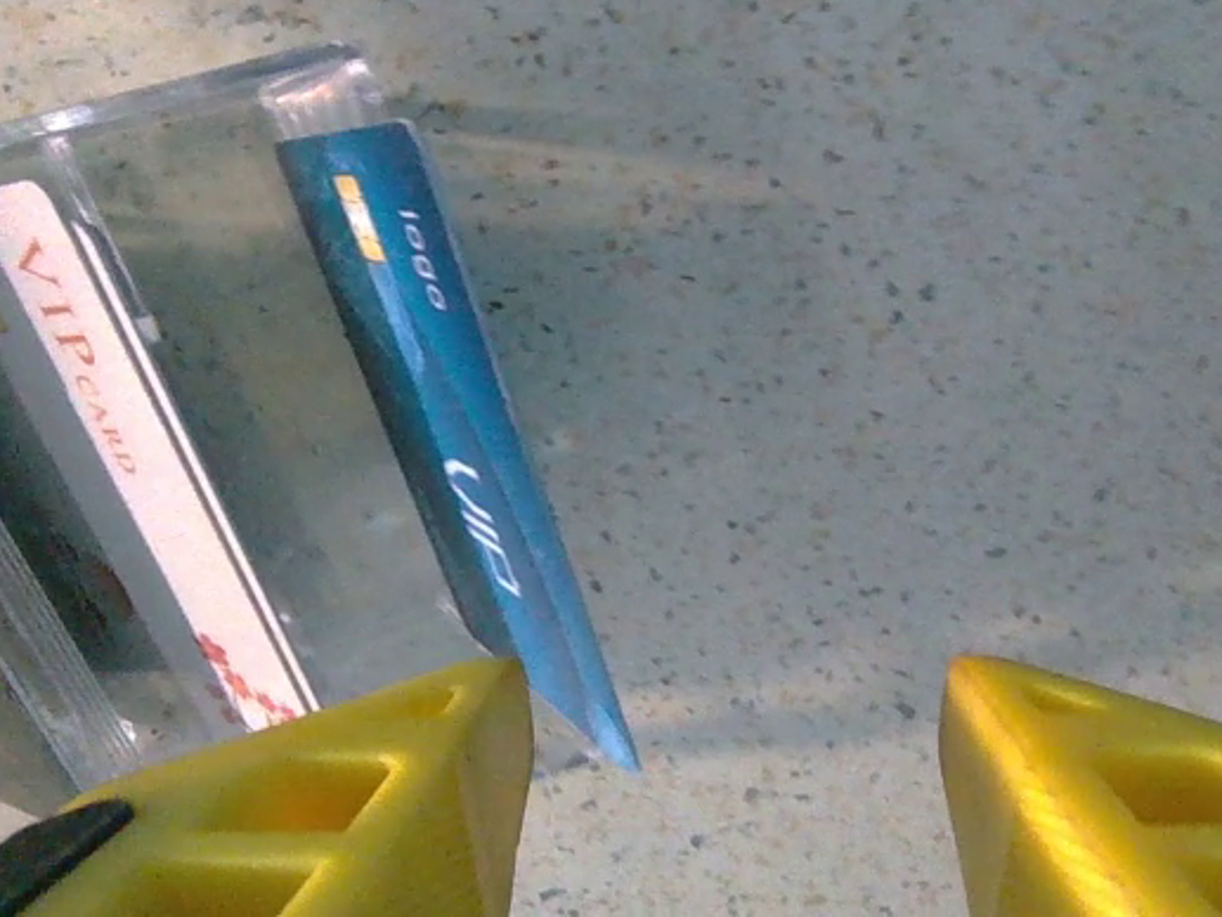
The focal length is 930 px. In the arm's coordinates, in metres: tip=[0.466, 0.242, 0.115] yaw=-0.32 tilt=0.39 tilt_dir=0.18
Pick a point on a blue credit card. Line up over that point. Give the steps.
Blue credit card: at (447, 471)
Where the gripper would land: (561, 405)
Offset right in the picture: about -0.024 m
Offset up in the picture: about 0.010 m (measured parallel to the ground, though from here the point appears below the landing spot)
Picture right, in the arm's axes = (cos(yaw), sin(yaw)) = (cos(-0.32), sin(-0.32)) = (0.949, -0.315)
Picture up, in the arm's axes = (-sin(yaw), cos(yaw)) = (0.315, 0.949)
Move = offset right * picture right + offset up * picture up = -0.024 * (0.949, -0.315) + 0.010 * (0.315, 0.949) = (-0.020, 0.017) m
New position = tip + move = (0.466, 0.242) + (-0.020, 0.017) = (0.446, 0.259) m
Length of the move = sqrt((-0.020)^2 + 0.017^2) = 0.026 m
Lined up to begin with (within 0.02 m)? 0.026 >= 0.02, so no
